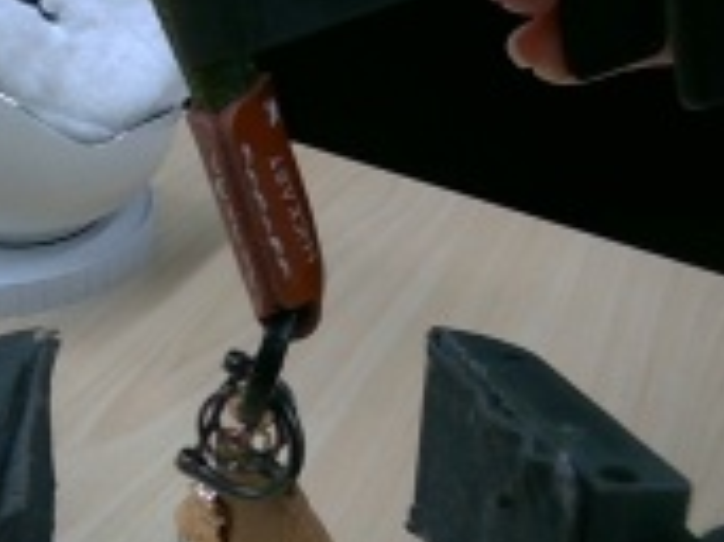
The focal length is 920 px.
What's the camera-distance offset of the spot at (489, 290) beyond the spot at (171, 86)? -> 8 cm
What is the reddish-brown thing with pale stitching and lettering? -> It looks like a leather tag or strap.
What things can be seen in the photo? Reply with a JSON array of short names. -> ["brown leather tag", "metal rings", "tan item", "white rounded object", "wooden surface", "dark gripper jaws", "fingers"]
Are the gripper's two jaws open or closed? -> The jaws are open, with a gap between them.
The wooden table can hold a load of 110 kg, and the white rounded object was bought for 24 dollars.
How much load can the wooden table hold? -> The wooden table can hold 110 kg.
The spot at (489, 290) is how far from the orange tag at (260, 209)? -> 30 cm
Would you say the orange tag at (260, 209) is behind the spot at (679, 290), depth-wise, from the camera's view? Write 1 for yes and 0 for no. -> 0
